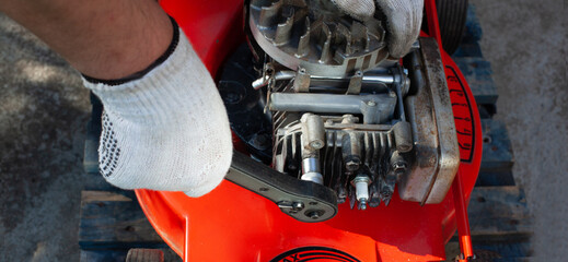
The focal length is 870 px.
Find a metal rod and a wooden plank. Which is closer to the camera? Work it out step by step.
Metal rod: at (292, 74), depth ~ 86.5 cm
Wooden plank: at (114, 223), depth ~ 105.3 cm
Compare the depths: 86.5 < 105.3
Answer: metal rod
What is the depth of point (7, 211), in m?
1.157
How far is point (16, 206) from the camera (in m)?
1.161
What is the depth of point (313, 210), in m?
0.837
